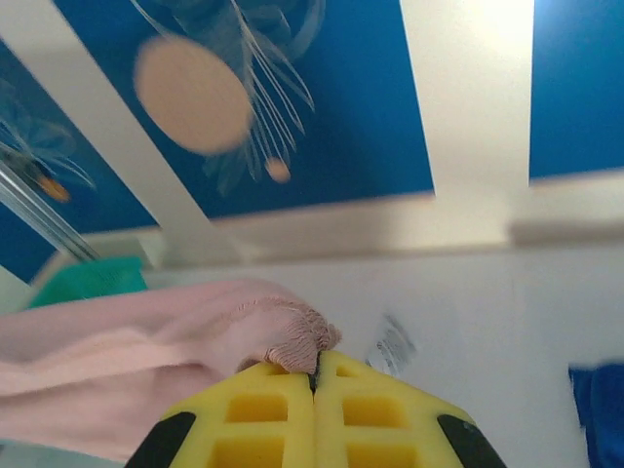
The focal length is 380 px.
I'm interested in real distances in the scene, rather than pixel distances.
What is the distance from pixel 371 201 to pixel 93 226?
0.621 m

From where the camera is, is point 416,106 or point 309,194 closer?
point 416,106

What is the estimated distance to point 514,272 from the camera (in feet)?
1.886

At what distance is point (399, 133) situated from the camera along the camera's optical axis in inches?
20.05

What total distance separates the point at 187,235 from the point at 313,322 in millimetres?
733

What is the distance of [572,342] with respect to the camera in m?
0.479

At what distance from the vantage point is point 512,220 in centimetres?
57.5

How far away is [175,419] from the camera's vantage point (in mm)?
62

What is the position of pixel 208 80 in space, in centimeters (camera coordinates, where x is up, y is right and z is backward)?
(20.7, -13.7, -51.4)

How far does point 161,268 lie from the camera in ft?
2.954

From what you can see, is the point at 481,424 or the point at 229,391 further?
the point at 481,424

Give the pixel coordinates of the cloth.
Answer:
[107,361]

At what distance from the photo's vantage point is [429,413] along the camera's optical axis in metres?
0.063

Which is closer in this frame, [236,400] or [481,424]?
[236,400]

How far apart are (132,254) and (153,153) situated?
13.59 inches

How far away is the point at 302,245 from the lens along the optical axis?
723mm

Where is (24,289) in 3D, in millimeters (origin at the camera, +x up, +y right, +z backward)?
(-116, -601, -799)

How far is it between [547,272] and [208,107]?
0.547 m
